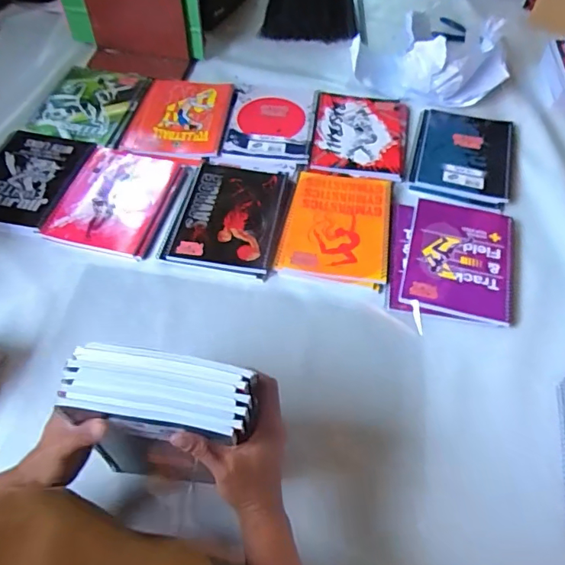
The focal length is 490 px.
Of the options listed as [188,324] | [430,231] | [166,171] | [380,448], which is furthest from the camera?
[166,171]

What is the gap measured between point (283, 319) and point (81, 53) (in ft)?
2.37

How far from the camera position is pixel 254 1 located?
1.05 meters

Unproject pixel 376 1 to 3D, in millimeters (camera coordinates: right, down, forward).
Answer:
(216, -646, 1113)

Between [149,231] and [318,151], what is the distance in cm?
31.3

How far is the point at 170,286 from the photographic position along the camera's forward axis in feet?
2.25

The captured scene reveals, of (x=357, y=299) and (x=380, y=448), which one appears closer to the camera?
(x=380, y=448)

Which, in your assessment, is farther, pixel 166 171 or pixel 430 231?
pixel 166 171

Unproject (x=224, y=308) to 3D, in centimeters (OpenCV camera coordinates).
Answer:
(-8.1, 3.5, 67.2)

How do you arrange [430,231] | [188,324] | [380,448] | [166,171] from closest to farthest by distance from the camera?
[380,448] < [188,324] < [430,231] < [166,171]

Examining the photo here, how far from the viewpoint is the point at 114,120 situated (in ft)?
2.79

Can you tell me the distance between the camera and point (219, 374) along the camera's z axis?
407 millimetres

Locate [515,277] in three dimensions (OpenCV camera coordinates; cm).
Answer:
(33.2, -0.7, 69.1)

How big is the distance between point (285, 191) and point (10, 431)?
0.50 metres

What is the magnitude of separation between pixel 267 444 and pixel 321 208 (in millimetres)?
428

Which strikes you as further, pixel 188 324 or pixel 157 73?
pixel 157 73

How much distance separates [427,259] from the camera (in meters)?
0.70

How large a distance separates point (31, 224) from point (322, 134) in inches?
19.12

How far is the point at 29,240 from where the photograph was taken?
2.356ft

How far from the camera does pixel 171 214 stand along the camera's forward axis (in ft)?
2.43

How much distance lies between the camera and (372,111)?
0.88 m

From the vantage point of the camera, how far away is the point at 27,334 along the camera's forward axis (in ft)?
2.10

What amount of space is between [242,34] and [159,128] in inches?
13.97
